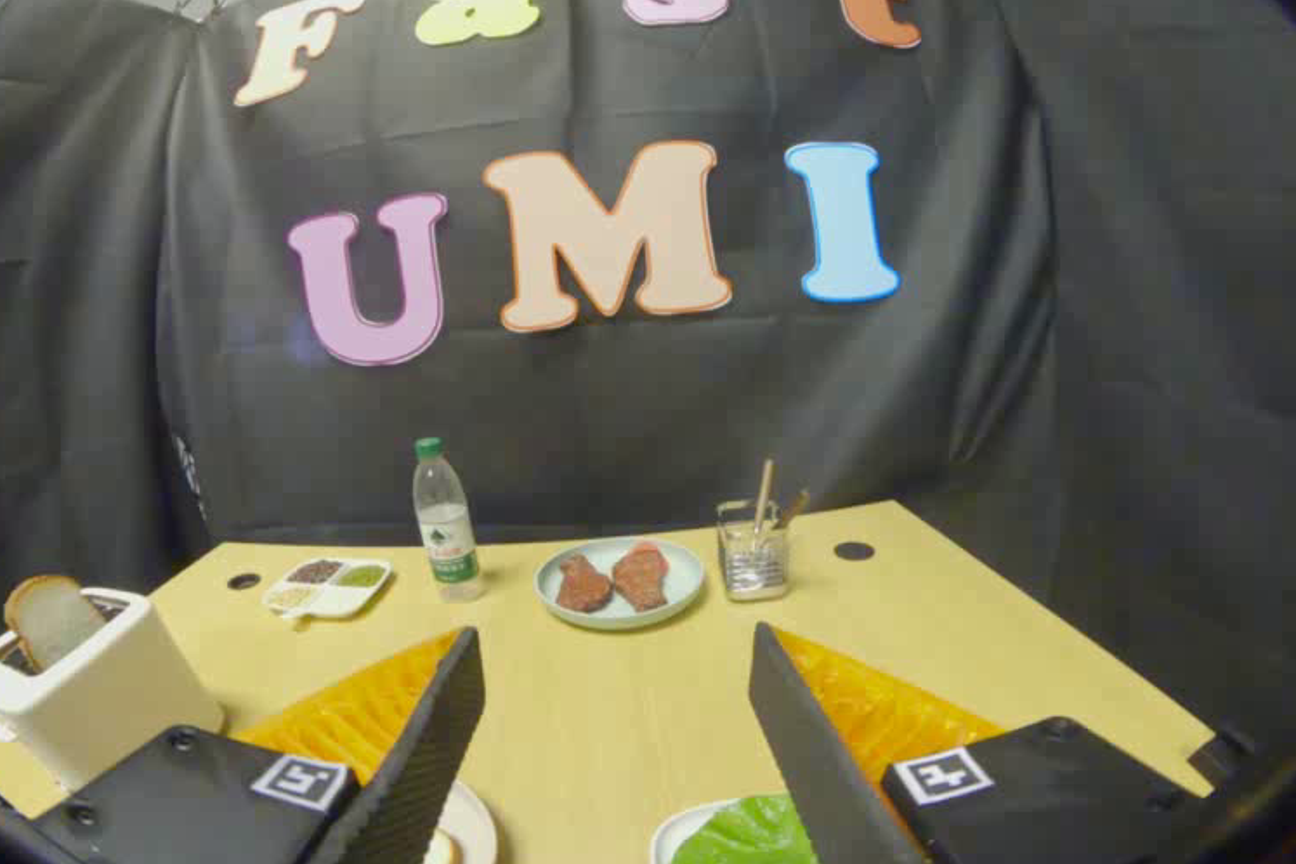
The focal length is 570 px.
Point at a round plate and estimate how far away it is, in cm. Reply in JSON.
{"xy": [680, 583], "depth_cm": 67.4}
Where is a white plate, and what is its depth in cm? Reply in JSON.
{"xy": [465, 818], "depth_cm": 29.6}
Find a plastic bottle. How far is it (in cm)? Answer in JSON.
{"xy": [443, 505], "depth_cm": 65.2}
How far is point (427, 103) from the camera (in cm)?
80.2
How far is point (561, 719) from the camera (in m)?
0.450
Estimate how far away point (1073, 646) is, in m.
0.423
